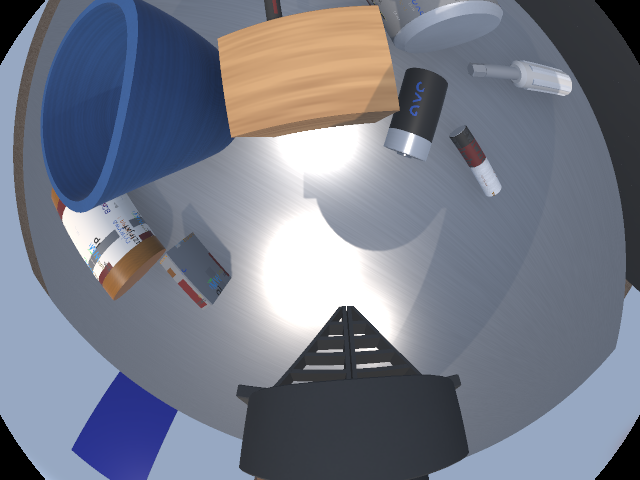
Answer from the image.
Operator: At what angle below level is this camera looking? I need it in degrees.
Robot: roughly 65°
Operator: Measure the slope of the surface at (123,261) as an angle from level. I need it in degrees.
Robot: roughly 53°
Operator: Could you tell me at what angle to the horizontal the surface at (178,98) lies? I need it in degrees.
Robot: roughly 89°
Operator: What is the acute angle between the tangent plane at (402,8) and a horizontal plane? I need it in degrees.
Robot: roughly 61°
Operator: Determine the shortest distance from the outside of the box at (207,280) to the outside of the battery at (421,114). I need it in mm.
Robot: roughly 152 mm
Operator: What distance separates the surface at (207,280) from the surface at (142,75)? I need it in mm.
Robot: roughly 146 mm
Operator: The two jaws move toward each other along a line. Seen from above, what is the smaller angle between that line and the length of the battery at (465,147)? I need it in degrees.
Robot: roughly 46°
